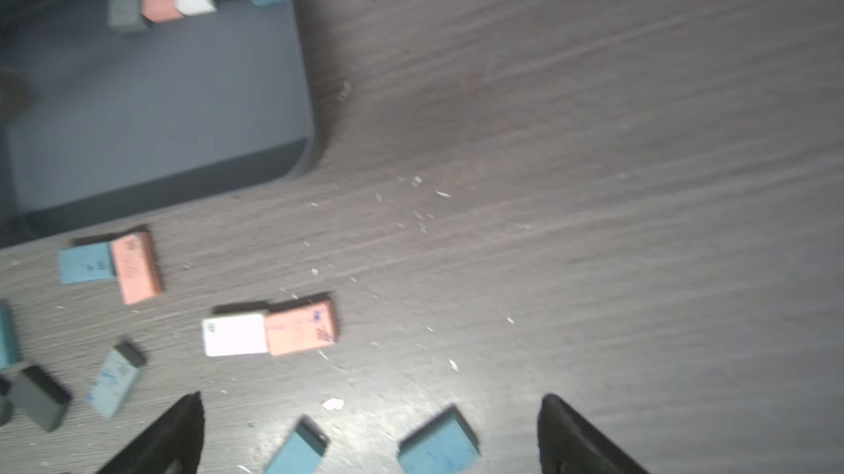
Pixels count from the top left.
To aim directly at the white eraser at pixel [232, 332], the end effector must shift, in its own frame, down.
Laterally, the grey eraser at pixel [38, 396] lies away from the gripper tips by 0.261 meters left.
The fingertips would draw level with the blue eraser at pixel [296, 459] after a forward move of 0.068 meters.
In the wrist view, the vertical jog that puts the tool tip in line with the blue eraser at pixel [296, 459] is 0.142 meters down.
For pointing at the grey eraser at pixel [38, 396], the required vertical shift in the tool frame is down.
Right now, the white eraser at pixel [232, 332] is 0.170 meters from the gripper tips.
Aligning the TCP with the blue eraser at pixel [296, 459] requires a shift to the left.
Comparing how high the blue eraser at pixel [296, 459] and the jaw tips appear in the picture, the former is lower.
